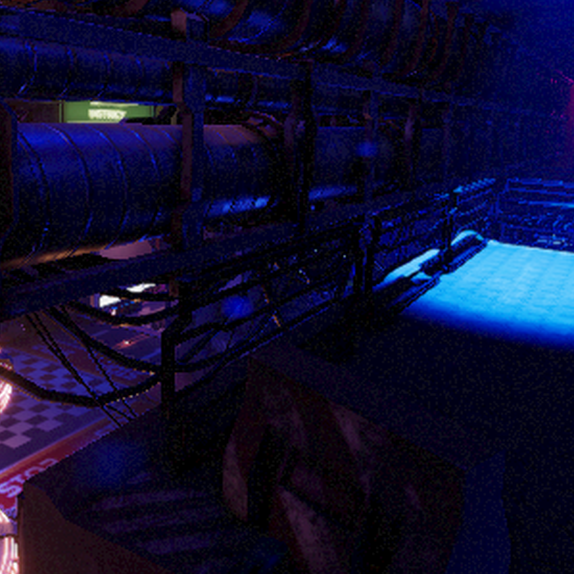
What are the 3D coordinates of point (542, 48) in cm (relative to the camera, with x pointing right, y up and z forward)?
(1007, 942, 2284)

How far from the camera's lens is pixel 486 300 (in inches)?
311

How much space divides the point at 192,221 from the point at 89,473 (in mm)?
3426

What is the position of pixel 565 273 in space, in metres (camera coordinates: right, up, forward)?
(4.36, 0.25, 9.45)

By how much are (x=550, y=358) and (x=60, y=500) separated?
4579mm

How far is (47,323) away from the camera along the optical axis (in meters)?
44.6

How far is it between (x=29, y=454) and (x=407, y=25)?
85.7 ft

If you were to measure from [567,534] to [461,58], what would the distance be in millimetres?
14152

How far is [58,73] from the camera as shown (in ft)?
19.8

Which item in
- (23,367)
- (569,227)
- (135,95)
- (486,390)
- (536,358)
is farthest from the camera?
(23,367)

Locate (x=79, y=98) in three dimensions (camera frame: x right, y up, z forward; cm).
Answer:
(-224, 207, 657)

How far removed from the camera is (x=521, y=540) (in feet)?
11.5

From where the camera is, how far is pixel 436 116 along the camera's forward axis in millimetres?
17100

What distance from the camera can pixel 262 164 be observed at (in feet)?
27.0

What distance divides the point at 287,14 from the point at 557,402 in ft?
19.9

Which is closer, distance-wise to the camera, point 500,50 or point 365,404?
point 365,404

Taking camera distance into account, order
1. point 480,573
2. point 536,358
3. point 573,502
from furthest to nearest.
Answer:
point 536,358 > point 573,502 > point 480,573

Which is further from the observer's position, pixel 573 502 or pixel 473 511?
pixel 573 502

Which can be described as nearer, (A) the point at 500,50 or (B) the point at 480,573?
(B) the point at 480,573

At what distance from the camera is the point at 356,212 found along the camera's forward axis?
1055cm

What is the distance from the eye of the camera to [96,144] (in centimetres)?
596

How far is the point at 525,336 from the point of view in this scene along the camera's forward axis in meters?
6.62

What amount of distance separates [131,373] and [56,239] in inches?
1337
